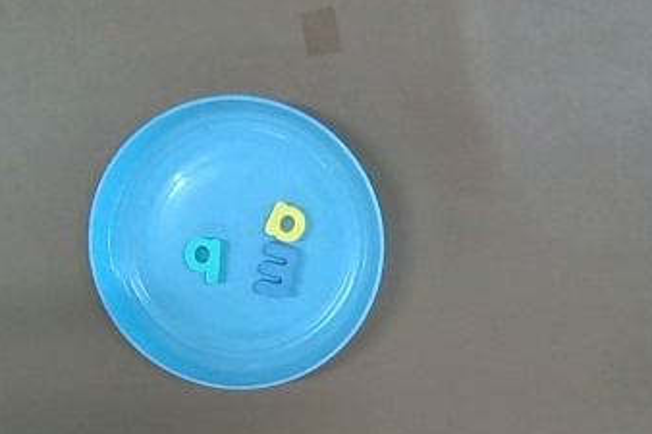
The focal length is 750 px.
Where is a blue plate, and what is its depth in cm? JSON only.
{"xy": [226, 313], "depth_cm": 52.5}
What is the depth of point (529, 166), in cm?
51.9
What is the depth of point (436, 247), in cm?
52.6
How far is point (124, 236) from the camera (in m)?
0.511
